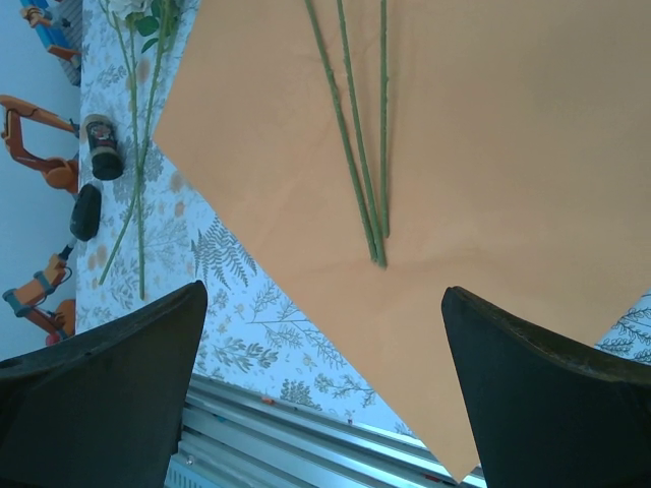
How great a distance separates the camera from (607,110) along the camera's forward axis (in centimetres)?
24.8

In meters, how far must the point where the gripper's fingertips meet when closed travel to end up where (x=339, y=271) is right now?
0.219

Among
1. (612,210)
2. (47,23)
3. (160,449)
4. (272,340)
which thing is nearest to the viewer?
(160,449)

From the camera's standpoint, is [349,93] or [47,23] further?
[47,23]

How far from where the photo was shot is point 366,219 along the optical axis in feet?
1.141

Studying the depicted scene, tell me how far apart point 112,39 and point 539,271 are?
0.742 metres

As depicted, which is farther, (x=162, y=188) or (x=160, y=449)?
(x=162, y=188)

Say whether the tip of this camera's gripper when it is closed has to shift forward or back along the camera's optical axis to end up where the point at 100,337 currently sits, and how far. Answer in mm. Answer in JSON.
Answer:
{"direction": "back", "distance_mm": 57}

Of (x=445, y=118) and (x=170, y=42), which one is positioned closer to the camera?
(x=445, y=118)

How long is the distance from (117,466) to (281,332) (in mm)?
327

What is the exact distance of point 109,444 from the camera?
0.084m

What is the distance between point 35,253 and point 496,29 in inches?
32.44

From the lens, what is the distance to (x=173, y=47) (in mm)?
551

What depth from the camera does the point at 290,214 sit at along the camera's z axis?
407mm

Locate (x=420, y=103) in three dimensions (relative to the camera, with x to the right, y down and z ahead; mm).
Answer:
(76, -113, 324)

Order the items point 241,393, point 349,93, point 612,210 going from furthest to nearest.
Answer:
point 241,393
point 349,93
point 612,210

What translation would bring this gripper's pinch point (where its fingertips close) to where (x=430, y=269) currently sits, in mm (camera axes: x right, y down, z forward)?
(83, 3, 166)

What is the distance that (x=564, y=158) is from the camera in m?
0.262

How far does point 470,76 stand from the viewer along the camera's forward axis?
11.82 inches

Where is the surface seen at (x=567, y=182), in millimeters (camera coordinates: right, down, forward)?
(157, -39, 260)

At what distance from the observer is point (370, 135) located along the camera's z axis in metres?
0.352

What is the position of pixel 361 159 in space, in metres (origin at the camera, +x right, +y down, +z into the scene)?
(0.030, -0.074, 0.354)

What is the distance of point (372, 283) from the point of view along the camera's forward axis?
34.6 centimetres

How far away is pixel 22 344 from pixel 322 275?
66.7 cm

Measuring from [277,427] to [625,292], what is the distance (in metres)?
0.332

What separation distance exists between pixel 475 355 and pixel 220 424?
43.1cm

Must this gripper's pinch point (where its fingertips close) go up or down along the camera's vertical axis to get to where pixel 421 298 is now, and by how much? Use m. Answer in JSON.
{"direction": "down", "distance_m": 0.026}
